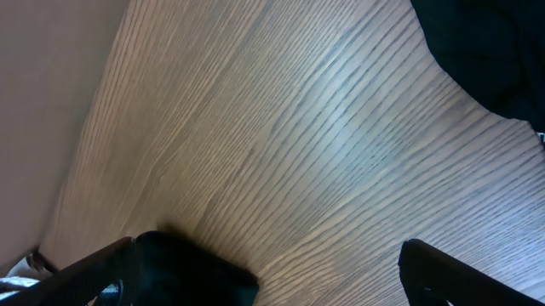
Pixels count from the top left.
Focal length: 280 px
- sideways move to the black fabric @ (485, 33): 17.0 cm to the right
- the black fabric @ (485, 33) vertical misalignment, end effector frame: 6.7 cm up
